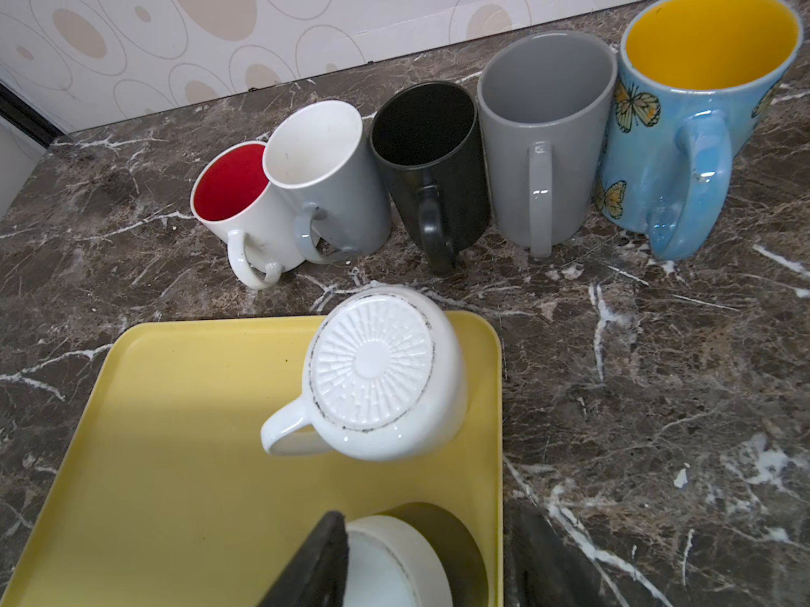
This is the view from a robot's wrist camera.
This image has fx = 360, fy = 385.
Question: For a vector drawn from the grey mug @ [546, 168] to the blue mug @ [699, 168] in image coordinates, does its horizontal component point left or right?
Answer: right

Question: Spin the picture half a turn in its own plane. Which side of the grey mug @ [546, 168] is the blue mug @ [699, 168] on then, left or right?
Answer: left

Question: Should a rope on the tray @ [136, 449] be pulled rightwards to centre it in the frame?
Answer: yes

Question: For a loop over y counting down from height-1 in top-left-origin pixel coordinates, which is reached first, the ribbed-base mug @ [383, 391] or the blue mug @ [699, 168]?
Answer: the ribbed-base mug

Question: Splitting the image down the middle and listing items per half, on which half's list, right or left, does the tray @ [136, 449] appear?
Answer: left

